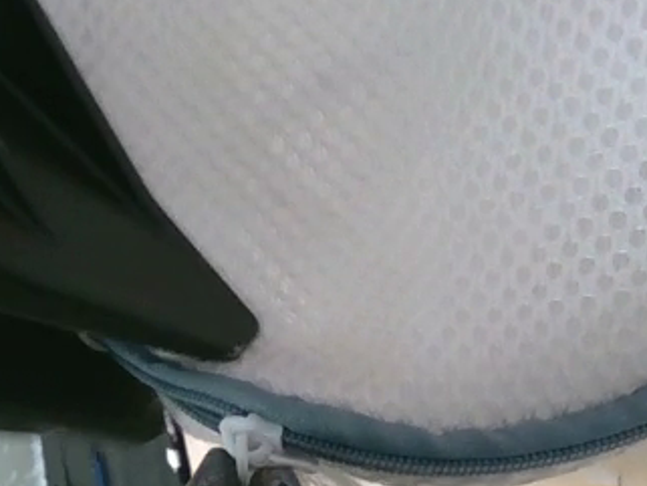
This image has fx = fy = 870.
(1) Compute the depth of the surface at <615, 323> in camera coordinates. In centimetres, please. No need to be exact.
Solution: about 13 cm
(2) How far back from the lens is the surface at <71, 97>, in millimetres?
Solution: about 142 mm
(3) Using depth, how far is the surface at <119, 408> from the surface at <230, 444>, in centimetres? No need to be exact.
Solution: about 2 cm
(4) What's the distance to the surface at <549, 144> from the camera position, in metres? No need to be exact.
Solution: about 0.14 m
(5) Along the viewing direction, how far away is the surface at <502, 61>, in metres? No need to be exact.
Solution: about 0.15 m
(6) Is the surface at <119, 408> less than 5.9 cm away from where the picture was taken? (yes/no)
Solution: no
